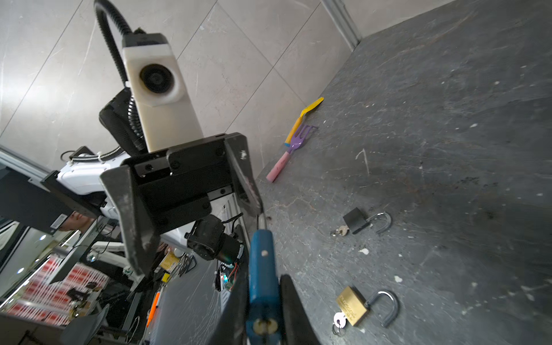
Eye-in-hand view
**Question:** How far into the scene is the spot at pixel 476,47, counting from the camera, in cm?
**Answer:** About 32 centimetres from the camera.

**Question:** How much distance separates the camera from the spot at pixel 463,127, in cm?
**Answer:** Looks like 27 centimetres.

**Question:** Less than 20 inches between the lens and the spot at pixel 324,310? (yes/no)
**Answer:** yes

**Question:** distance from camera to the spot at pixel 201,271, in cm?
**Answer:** It's 63 centimetres away.

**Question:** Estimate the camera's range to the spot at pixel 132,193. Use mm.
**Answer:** Somewhere near 132 millimetres.

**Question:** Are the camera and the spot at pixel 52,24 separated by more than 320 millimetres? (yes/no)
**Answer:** yes

